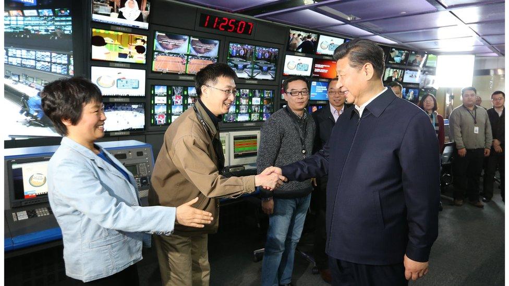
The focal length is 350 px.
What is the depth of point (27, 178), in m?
2.137
